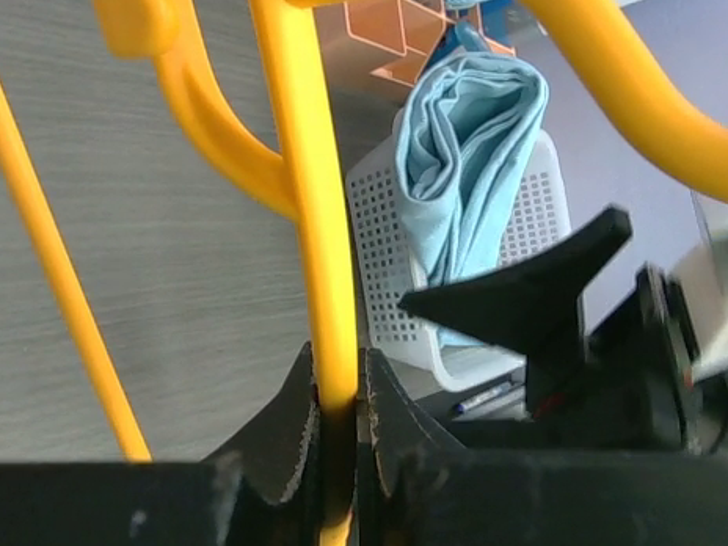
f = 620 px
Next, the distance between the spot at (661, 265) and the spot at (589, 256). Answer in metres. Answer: They're about 0.548 metres apart.
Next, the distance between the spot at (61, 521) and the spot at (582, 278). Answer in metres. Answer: They're about 0.298 metres apart.
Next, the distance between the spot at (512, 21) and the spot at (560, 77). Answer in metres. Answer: They're about 0.125 metres apart.
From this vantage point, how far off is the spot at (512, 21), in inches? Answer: Around 29.9 inches.
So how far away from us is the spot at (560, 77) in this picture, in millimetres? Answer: The depth is 838 millimetres.
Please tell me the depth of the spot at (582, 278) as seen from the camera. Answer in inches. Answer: Approximately 11.9 inches.
